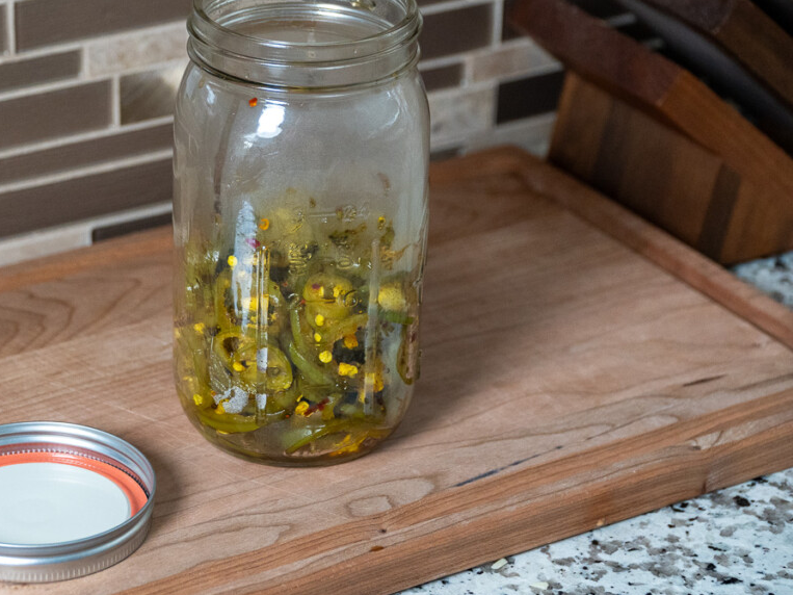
The canning lid at 33,501 vs the brown tile at 42,207: is the first one farther from the camera?
A: No B: Yes

A

How far is it from the glass mason jar at 301,213 over to the brown tile at 42,207?
A: 38.7 cm B: 22.6 cm C: 13.2 cm

B

Work out how far the jar neck at 305,27 is from the camera's viewpoint.
A: 148.8 cm B: 80.2 cm

B

How far back from the lens is pixel 320,228?
A: 75.9 cm B: 119.6 cm

A

So how far away from us is the glass mason jar at 301,213 in this picture?
A: 51.0 cm B: 34.3 cm C: 75.7 cm

C

Find the real distance, not the image one, between the jar neck at 305,27 and the canning lid at 33,501.
A: 10.5 cm B: 21.1 cm

B

